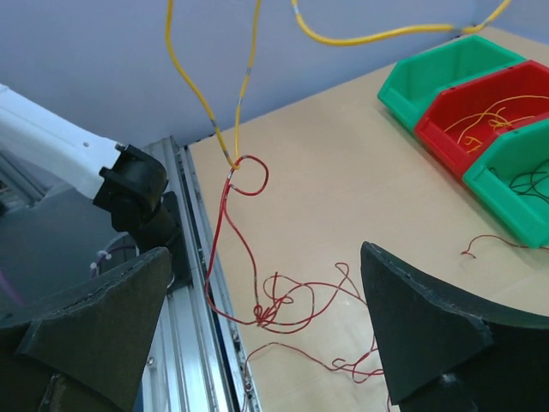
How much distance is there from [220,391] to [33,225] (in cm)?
50.9

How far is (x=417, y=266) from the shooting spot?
0.394 m

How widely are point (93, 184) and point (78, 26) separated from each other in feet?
1.077

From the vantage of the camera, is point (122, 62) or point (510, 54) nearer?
point (510, 54)

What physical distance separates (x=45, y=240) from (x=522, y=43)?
3.192 feet

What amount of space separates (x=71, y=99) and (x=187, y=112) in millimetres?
211

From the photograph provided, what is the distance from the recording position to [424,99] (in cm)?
60.3

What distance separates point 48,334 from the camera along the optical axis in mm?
70

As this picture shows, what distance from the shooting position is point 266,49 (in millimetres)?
670

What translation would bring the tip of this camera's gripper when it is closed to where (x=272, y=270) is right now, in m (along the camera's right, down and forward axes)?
(0.000, 0.061, 0.289)

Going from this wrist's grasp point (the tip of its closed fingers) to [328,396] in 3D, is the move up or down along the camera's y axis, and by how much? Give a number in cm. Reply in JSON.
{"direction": "down", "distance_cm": 16.3}

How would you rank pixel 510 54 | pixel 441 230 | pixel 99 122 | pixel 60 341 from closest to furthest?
pixel 60 341
pixel 441 230
pixel 510 54
pixel 99 122

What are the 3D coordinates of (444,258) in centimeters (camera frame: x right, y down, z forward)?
(19.6, 5.9, 39.2)

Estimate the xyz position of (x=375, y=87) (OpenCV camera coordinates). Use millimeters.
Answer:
(198, -241, 674)

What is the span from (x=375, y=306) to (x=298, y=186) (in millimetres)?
410

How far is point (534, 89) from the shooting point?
18.66 inches

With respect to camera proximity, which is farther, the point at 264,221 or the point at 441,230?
the point at 264,221

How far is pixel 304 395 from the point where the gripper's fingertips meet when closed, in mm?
247

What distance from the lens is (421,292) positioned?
90 millimetres

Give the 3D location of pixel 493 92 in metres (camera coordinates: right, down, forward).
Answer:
(0.316, -0.169, 0.487)

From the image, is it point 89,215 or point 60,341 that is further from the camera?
point 89,215

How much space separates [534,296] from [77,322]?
41.0 cm

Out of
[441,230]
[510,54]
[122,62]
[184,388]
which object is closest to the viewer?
[184,388]

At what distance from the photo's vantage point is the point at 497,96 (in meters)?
0.493

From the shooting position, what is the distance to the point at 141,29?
0.583m

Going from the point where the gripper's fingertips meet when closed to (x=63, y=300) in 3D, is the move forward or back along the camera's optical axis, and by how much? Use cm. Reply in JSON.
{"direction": "back", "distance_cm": 6.4}

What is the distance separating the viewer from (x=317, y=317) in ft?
1.251
